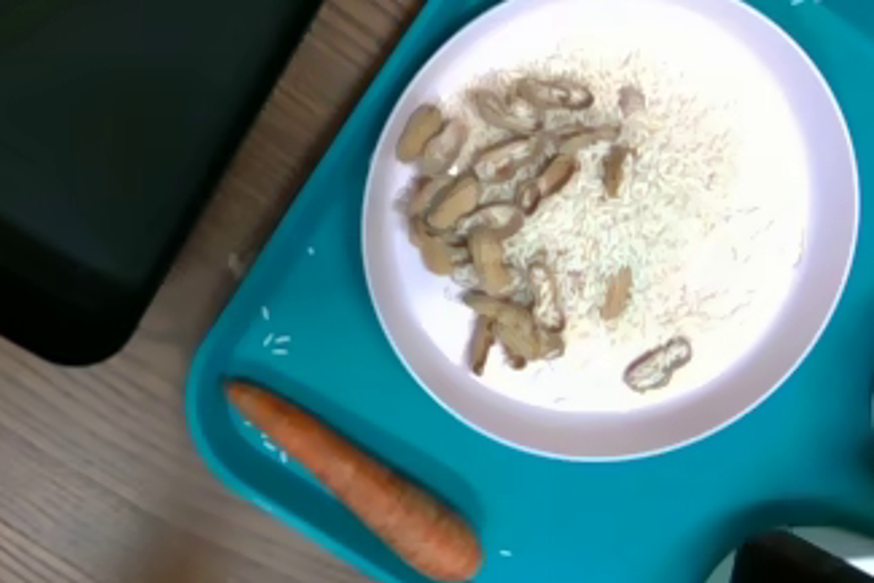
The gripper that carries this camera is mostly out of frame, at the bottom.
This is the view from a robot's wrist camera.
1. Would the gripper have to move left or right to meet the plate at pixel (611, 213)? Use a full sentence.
To center on the plate at pixel (611, 213), the arm must translate right.
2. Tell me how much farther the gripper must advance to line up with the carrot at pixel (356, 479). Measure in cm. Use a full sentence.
For the fingertips to be even with the carrot at pixel (356, 479), the arm must advance 20.3 cm.
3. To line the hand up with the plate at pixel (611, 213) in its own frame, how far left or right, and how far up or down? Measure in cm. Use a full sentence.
The in-plane displacement from the gripper axis to the plate at pixel (611, 213) amounts to 11.1 cm to the right and 6.0 cm down.
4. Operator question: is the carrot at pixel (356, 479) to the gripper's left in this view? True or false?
false
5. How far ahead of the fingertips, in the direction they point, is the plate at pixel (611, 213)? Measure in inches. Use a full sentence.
Measured along the approach axis, the fingertips are short of the plate at pixel (611, 213) by 9.2 in.
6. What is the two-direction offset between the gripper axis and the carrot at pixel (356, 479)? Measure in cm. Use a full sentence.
To center the carrot at pixel (356, 479) on the tool axis, the gripper moves 1.5 cm to the right and 16.2 cm down.
